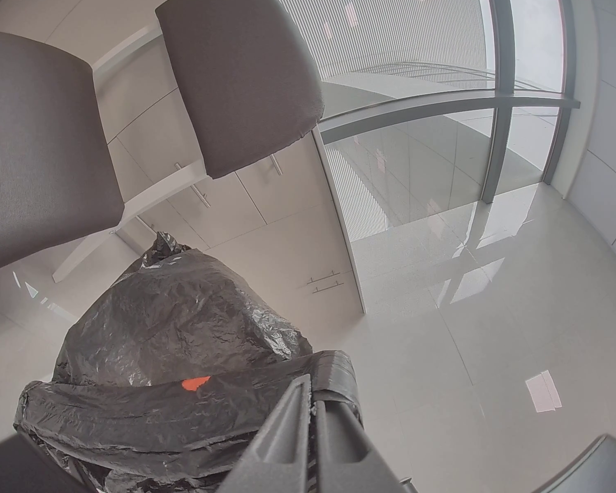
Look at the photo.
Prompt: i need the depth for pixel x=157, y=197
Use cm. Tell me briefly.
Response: Maybe 31.6 centimeters.

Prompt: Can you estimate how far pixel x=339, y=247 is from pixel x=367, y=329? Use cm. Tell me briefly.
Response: 58.6 centimeters or so.

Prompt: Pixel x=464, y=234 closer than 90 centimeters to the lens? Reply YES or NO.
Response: NO

